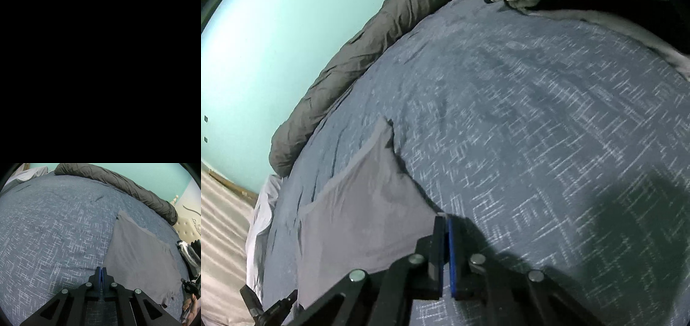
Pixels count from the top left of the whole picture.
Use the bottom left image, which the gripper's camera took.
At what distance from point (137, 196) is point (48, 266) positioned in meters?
0.946

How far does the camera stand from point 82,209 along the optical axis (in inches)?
7.19

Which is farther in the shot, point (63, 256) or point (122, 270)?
point (122, 270)

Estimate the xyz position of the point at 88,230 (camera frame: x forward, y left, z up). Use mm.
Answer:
(153, 25, 37)

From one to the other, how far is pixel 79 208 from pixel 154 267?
25.7cm

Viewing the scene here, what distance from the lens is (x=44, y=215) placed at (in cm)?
12.8

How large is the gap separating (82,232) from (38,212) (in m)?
0.129

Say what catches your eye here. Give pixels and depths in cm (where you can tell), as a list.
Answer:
- tufted headboard (185, 228)
- plain grey garment (138, 253): 16.8 cm
- blue patterned bedspread (50, 225): 12.4 cm
- rolled dark grey duvet (125, 184): 57.5 cm
- pale sheet (31, 174)

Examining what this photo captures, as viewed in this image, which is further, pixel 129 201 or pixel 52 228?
pixel 129 201

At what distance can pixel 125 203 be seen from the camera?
385 mm

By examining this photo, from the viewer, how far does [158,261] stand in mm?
188

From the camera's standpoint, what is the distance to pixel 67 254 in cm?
11.2

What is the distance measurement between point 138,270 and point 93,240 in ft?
0.366

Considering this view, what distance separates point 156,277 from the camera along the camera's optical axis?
151mm

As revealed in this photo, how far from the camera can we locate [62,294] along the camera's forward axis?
5.7cm

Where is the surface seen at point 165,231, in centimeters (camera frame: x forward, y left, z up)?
(46.5, -54.2, 13.9)

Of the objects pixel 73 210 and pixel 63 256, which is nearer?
pixel 63 256

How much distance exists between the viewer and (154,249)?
21.0cm
